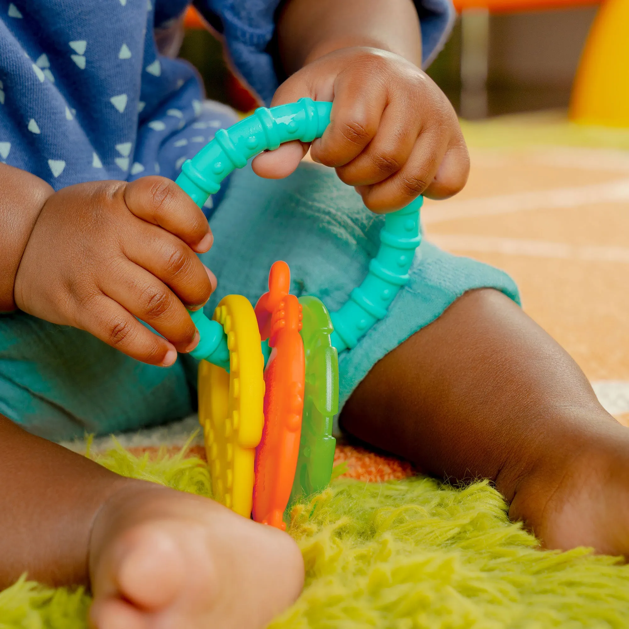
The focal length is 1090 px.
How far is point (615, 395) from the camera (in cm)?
43.1
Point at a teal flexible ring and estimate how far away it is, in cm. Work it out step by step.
Pixel: (270, 139)
Edge pixels: (229, 128), (380, 319)
Apparent size = sqrt((380 - 229)^2 + (319 - 128)^2) = 243 px
True size: about 7.6 cm
Distance from the camera = focal length * true size / apparent size = 1090 * 7.6 / 243 = 34.1 cm
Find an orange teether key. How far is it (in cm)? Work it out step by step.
Pixel: (278, 398)
Edge pixels: (275, 525), (284, 263)
Apparent size = sqrt((284 - 275)^2 + (525 - 263)^2) = 262 px
True size: about 7.7 cm
Distance from the camera = focal length * true size / apparent size = 1090 * 7.7 / 262 = 32.0 cm
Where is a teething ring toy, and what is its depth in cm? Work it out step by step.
Pixel: (312, 337)
Edge pixels: (264, 519), (302, 98)
Apparent size = sqrt((302 - 264)^2 + (519 - 98)^2) = 423 px
True size: about 13.0 cm
Distance from the camera = focal length * true size / apparent size = 1090 * 13.0 / 423 = 33.5 cm
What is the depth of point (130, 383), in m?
0.41
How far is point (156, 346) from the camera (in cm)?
32.5
